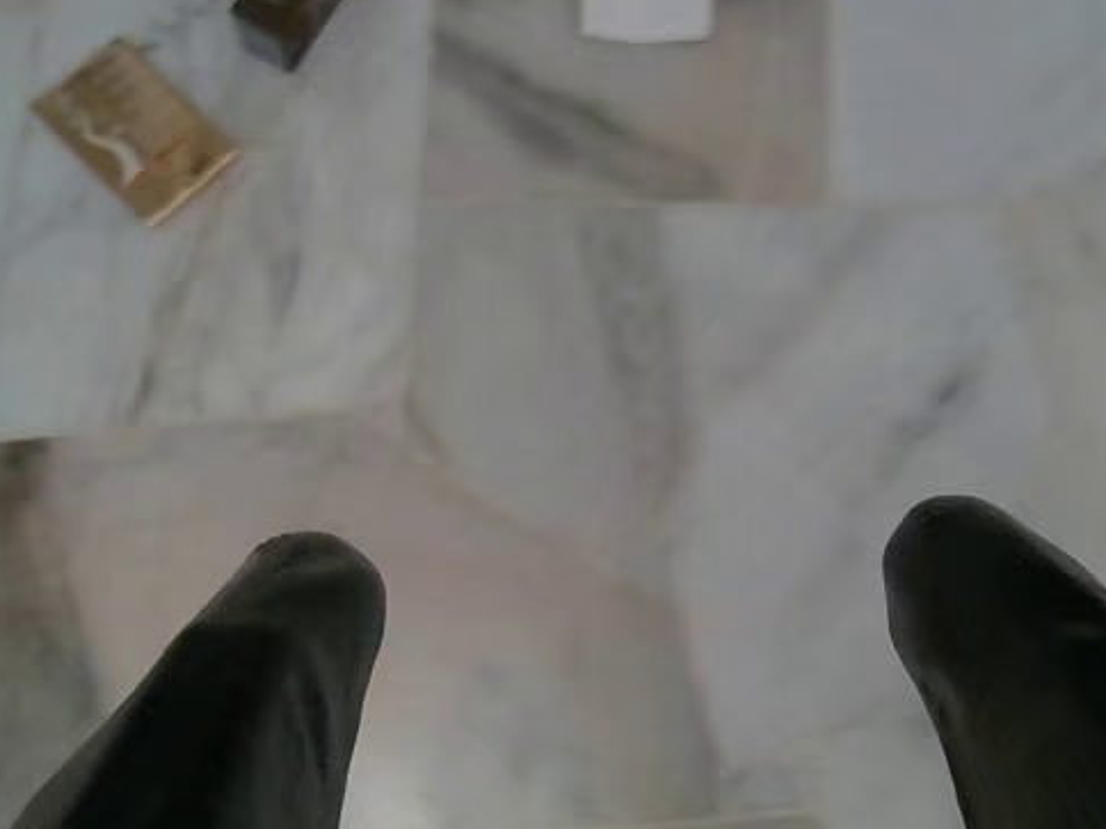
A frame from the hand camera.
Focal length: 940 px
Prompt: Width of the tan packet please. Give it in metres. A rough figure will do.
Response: 0.09 metres

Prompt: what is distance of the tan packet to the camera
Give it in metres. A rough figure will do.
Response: 0.71 metres

